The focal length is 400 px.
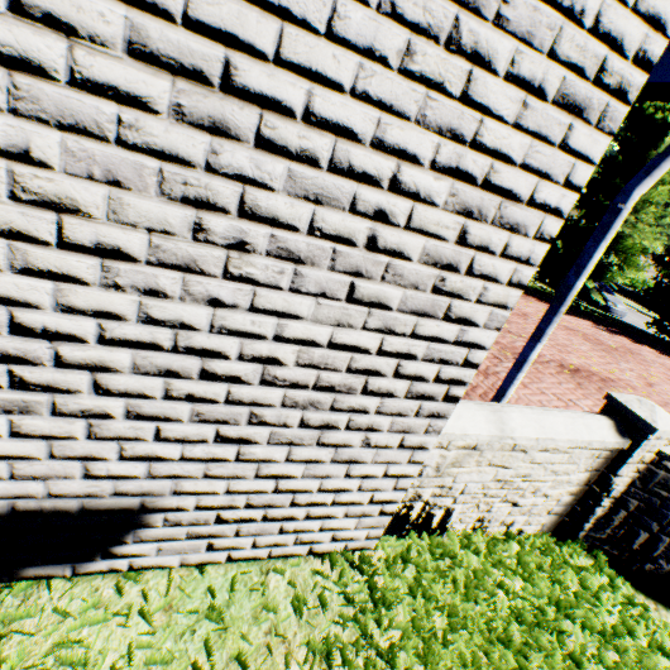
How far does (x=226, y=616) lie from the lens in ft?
7.37

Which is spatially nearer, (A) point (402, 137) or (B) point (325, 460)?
(A) point (402, 137)

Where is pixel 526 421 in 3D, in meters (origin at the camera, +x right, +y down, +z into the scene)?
(1.34, 0.61, 2.89)

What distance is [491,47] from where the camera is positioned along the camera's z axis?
134cm

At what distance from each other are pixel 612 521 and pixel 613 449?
2.82 feet

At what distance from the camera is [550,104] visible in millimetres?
1515

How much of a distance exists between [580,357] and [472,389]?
12.5 ft

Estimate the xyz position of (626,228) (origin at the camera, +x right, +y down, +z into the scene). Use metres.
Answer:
(12.53, -4.62, 17.67)

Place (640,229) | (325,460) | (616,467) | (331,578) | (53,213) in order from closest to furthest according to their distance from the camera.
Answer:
(53,213) < (325,460) < (331,578) < (616,467) < (640,229)

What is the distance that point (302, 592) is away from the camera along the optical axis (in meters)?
2.50

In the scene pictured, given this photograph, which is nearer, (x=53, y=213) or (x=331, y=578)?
(x=53, y=213)

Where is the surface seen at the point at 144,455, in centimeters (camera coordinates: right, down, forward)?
(-85, 53, 179)

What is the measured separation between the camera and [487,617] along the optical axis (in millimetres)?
2748

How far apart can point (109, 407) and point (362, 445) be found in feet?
4.08

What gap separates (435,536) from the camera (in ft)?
10.2

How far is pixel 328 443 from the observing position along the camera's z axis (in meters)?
2.11

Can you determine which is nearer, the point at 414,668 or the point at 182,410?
the point at 182,410

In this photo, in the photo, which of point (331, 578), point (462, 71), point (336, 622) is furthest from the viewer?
point (331, 578)

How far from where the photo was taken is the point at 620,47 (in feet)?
4.87

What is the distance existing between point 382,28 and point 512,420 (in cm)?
247

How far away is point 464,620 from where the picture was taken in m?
2.72

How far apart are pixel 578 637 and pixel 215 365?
10.7 feet

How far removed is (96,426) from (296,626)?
1.64m
